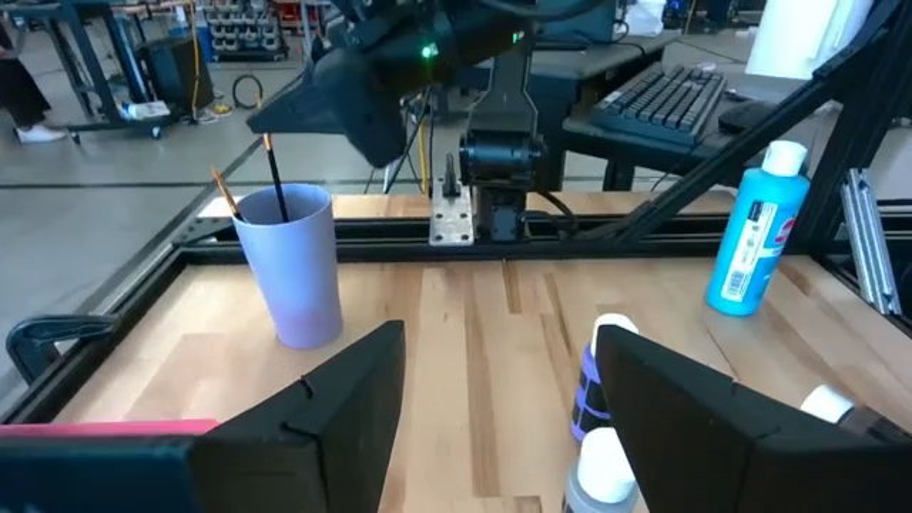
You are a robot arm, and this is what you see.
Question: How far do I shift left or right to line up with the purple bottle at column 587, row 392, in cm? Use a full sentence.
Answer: The lateral shift required before the jaws line up with the purple bottle at column 587, row 392 is 7.4 cm to the right.

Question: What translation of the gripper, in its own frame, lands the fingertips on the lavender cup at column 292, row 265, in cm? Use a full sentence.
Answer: Move 14.2 cm to the left, 7.1 cm down and 23.9 cm forward.

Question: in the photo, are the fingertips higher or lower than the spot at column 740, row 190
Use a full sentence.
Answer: The fingertips are lower in the photo.

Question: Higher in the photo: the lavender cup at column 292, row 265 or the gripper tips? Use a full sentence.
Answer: In the photo, the lavender cup at column 292, row 265 appears higher than the gripper tips.

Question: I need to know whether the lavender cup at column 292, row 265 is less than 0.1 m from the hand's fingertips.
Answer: No

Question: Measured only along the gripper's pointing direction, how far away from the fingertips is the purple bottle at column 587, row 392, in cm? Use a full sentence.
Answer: The along-axis distance from the fingertips to the purple bottle at column 587, row 392 works out to 16.0 cm.

